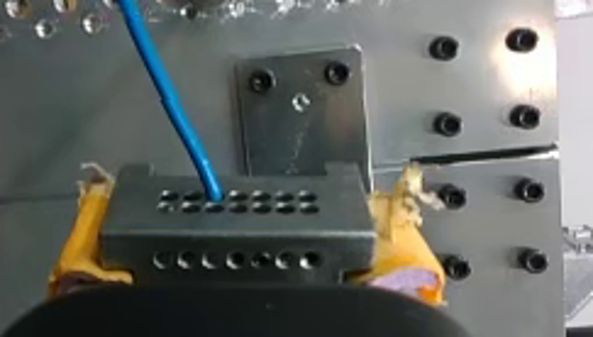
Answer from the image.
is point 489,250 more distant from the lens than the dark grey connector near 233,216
yes
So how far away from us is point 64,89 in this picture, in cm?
30.0 centimeters
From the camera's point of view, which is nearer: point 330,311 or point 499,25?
point 330,311
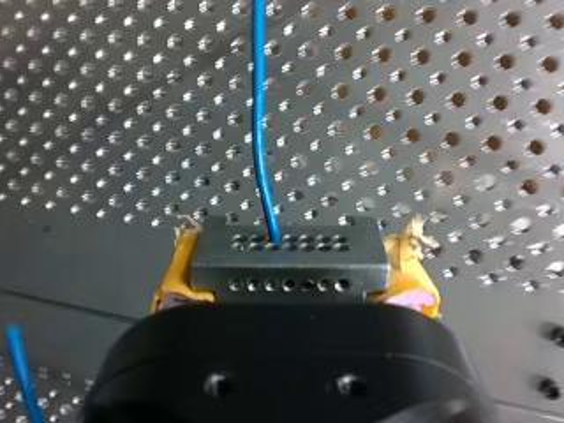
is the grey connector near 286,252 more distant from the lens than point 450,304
no
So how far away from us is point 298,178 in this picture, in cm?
30.1 centimeters
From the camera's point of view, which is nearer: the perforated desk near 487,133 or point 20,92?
the perforated desk near 487,133
